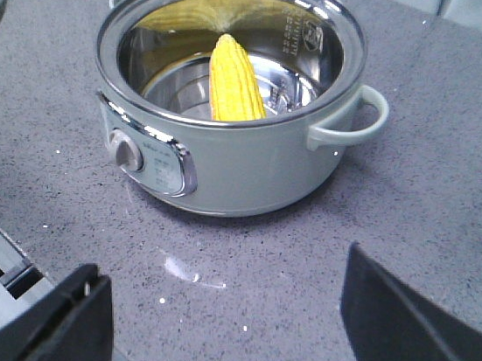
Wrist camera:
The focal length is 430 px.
fingertips to the corn located at [237, 100]: 284 mm
fingertip-to-pot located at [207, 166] distance: 223 mm
